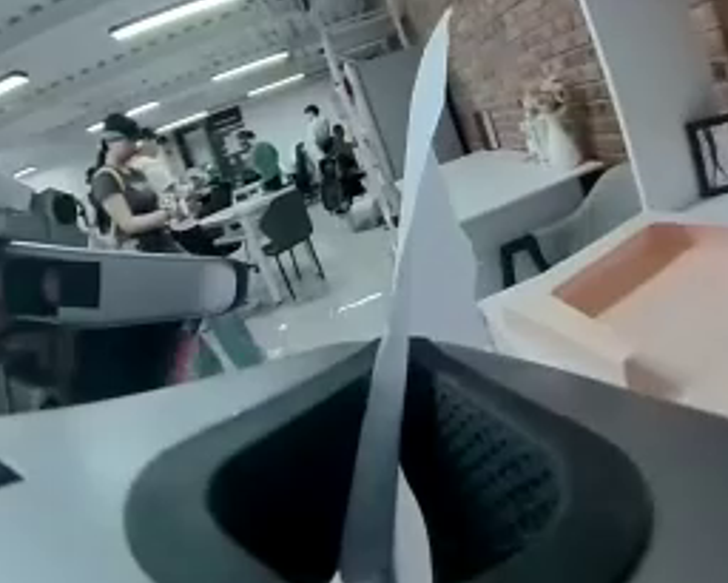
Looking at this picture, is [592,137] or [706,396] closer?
[706,396]

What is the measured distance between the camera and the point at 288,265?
394.5 cm

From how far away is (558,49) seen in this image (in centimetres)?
117.3

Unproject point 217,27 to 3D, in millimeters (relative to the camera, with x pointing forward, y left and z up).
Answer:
(3447, 1474, 2402)

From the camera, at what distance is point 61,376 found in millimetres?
199

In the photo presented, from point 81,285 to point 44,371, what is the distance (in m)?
0.06

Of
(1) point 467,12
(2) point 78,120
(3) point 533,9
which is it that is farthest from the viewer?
(2) point 78,120

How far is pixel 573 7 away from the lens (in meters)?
0.98

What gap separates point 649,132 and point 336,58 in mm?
2869

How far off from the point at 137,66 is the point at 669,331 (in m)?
4.52

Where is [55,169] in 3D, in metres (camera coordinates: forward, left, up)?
(3.844, 3.197, 1.025)

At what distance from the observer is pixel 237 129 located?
3943 millimetres

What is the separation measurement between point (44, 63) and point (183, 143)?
160.9cm

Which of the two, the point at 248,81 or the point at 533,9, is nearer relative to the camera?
the point at 533,9

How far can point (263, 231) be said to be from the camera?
10.807 ft

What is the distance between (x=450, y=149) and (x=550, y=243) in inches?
64.75

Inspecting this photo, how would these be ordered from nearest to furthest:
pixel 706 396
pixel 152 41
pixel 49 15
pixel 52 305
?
pixel 52 305
pixel 706 396
pixel 49 15
pixel 152 41

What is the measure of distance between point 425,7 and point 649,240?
2414 mm

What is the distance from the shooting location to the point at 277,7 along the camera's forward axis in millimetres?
3411

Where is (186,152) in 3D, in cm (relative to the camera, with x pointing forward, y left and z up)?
(390.1, 176.2, 126.2)

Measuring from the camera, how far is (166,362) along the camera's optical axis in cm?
21.9

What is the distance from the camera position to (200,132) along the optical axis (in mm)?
3847

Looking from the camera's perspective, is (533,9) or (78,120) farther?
(78,120)
